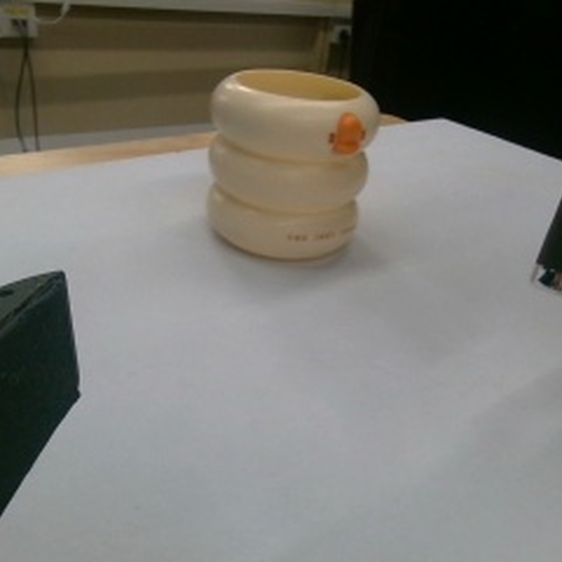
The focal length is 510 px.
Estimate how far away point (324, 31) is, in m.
1.756
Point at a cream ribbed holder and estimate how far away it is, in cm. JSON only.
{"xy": [293, 118], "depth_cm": 27.2}
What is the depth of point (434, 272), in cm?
33.1
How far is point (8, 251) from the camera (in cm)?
30.1
